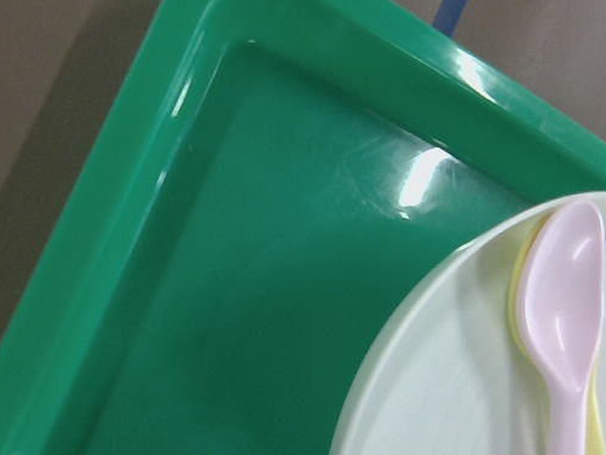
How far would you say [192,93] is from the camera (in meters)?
0.189

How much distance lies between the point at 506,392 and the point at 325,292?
0.070m

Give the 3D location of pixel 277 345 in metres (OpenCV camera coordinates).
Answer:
(-0.009, 0.043, 0.204)

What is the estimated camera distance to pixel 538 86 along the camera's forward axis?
0.252 m

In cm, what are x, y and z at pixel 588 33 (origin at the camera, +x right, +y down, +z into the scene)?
(13.2, -9.0, 26.4)

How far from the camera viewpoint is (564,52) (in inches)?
10.16

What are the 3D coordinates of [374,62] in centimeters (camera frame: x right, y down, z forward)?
(2.5, -5.7, 19.7)

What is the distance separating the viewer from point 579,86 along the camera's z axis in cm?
26.1

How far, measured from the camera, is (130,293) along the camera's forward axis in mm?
184

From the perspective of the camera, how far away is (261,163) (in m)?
0.201

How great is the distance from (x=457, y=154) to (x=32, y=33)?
0.161 meters

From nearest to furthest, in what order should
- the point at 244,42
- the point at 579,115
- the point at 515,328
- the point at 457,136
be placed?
the point at 515,328
the point at 244,42
the point at 457,136
the point at 579,115

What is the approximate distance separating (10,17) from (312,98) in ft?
0.339

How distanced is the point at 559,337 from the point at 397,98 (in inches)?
3.90

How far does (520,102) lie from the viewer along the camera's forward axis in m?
0.206

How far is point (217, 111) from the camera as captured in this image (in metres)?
0.195

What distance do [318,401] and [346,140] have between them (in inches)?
3.88

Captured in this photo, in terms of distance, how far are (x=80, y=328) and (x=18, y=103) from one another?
0.244 feet

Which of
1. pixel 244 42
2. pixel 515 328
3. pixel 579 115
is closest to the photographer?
pixel 515 328

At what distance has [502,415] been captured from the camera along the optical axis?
17.4cm

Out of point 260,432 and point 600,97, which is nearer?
point 260,432

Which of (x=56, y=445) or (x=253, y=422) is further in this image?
(x=253, y=422)

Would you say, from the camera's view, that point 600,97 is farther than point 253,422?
Yes
